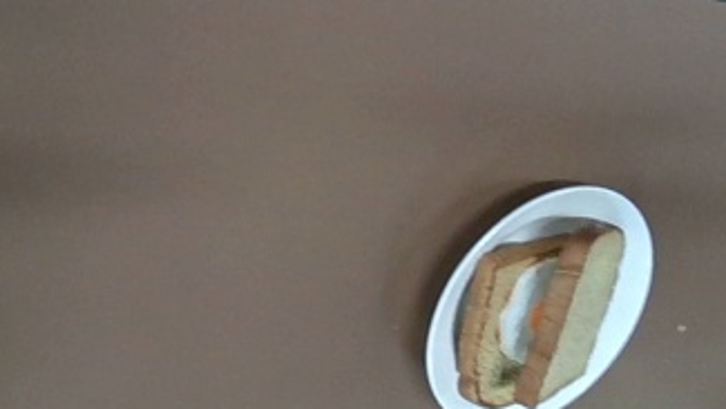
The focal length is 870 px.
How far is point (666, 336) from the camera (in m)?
0.85
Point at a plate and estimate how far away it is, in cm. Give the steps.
Location: (559, 211)
Edge pixels: (442, 406), (638, 210)
Size in pixels = √((638 − 442)² + (406 − 210)²) = 277 px
Actual size ≈ 22.5 cm
Distance from the camera = focal length × actual size ÷ size in pixels = 870 × 22.5 ÷ 277 = 70.7 cm
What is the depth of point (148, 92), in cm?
51.5
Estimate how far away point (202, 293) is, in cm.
58.5
